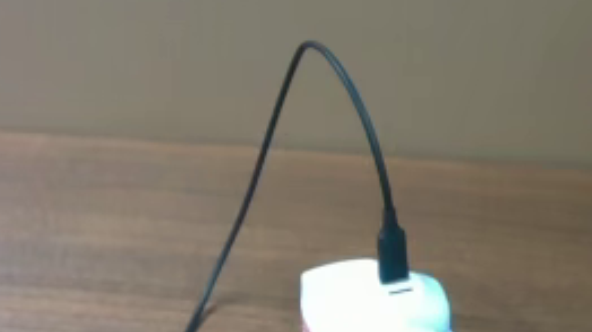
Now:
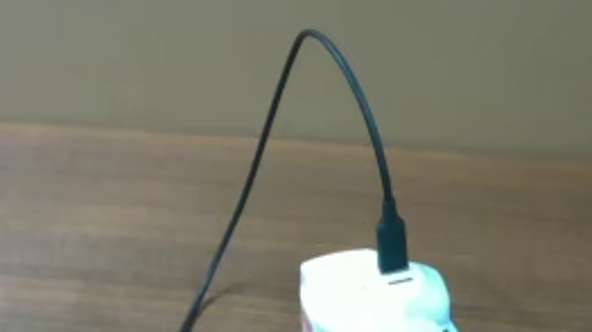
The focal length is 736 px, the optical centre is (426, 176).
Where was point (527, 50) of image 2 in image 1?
[527, 60]
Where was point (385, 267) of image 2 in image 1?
[385, 277]
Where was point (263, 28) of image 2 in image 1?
[263, 38]
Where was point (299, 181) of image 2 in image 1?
[299, 191]
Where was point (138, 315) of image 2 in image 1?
[139, 324]
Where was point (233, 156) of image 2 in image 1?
[234, 166]
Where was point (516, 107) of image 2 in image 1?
[515, 116]
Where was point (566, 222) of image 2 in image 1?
[565, 231]
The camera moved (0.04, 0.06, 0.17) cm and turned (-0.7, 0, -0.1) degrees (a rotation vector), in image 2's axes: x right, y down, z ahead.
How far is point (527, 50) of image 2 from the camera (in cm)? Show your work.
Same point in image 1: (527, 60)
Lens distortion: small
Without the rotation = (527, 60) rotated by (0.7, 0, 0.1) degrees = (527, 51)
Shift in y = 51 − 50 = 1 px, too small to triangulate
Depth by eye ≈ 61.1 cm
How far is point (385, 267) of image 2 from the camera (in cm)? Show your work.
Same point in image 1: (385, 277)
Lens distortion: small
Without the rotation = (385, 277) rotated by (0.7, 0, 0.1) degrees = (385, 268)
Shift in y = 268 − 267 = 1 px, too small to triangulate
Depth by eye ≈ 35.5 cm
